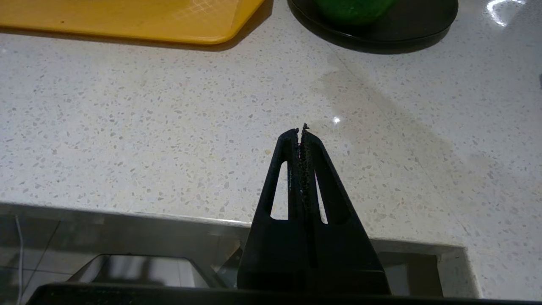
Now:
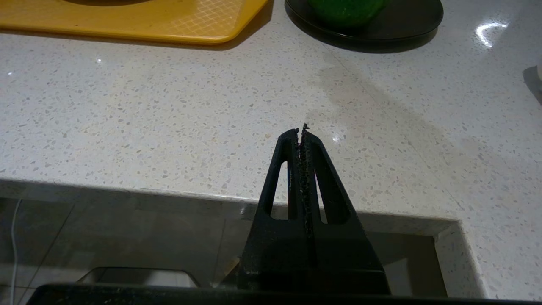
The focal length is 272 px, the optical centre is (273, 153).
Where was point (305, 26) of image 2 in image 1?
[309, 22]
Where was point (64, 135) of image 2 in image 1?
[54, 152]
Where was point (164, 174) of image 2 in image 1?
[159, 196]
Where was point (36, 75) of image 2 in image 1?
[21, 81]
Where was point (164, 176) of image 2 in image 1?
[159, 199]
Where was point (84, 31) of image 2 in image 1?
[70, 29]
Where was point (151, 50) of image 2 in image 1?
[144, 51]
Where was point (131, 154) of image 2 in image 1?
[125, 173]
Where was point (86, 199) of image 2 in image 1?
[80, 220]
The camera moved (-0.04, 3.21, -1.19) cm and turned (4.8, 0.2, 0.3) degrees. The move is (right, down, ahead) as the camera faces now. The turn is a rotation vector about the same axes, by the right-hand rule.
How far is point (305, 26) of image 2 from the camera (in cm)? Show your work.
Same point in image 1: (309, 22)
Lens distortion: small
Corrected for the turn = (309, 22) rotated by (-4.8, -0.2, -0.3) degrees = (306, 49)
Shift in y = 49 − 26 = 23 px
Pixels from centre = 49 − 153 = -104 px
Depth = (focal length × move down − pixels from centre × move ahead) / shift = (272 × 3.21 − (-104) × (-1.19)) / 23 = (873.12 − 123.76) / 23 = 749.36 / 23 = 32.6 cm
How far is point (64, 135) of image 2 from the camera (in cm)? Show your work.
Same point in image 1: (54, 152)
Lens distortion: small
Corrected for the turn = (54, 152) rotated by (-4.8, -0.2, -0.3) degrees = (52, 176)
Shift in y = 176 − 135 = 41 px
Pixels from centre = 176 − 153 = 23 px
Depth = (focal length × move down − pixels from centre × move ahead) / shift = (272 × 3.21 − 23 × (-1.19)) / 41 = (873.12 − (-27.37)) / 41 = 900.49 / 41 = 22.0 cm
